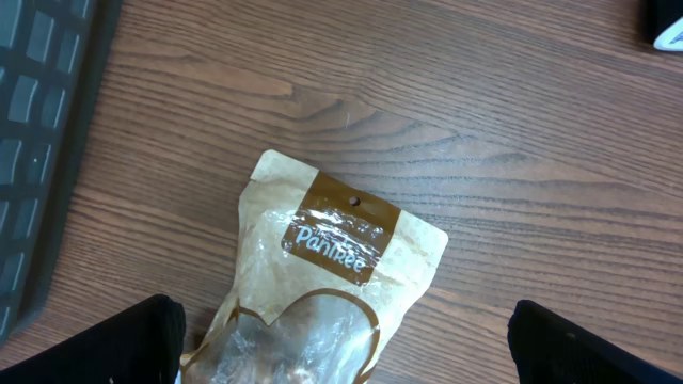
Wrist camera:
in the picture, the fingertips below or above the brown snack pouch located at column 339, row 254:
below
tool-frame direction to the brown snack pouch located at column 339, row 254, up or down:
down
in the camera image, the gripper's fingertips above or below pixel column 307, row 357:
above
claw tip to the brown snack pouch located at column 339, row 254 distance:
6.2 in
